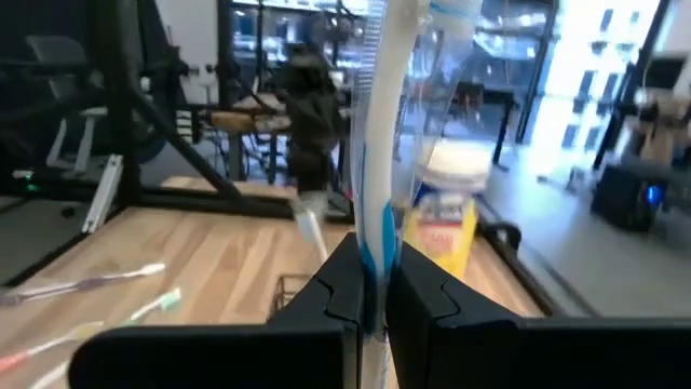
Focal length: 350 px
- In this image, which is closer: point (531, 139) or the wrapped toothbrush at (378, 130)?
a: the wrapped toothbrush at (378, 130)
b: point (531, 139)
- a
- Measure how far point (69, 163) and the wrapped toothbrush at (378, 130) are from each other.
a: 614.4 centimeters
b: 380.8 centimeters
c: 146.3 centimeters
d: 236.0 centimeters
- d
- Please tell me the depth of point (69, 163) as seen from the camera.
a: 189.7 centimeters
b: 368.8 centimeters
- a
- I want to know how far point (476, 273) is from the camera.
a: 58.3 centimeters
b: 84.1 centimeters
c: 40.4 centimeters
d: 28.0 centimeters
- a
- Would point (119, 257) be more than 40 centimeters from the camera in this shot?
a: No
b: Yes
- b
- Find the distance between point (190, 111) and the camera.
a: 333.4 centimeters
b: 172.5 centimeters
c: 46.2 centimeters
d: 89.2 centimeters
- b
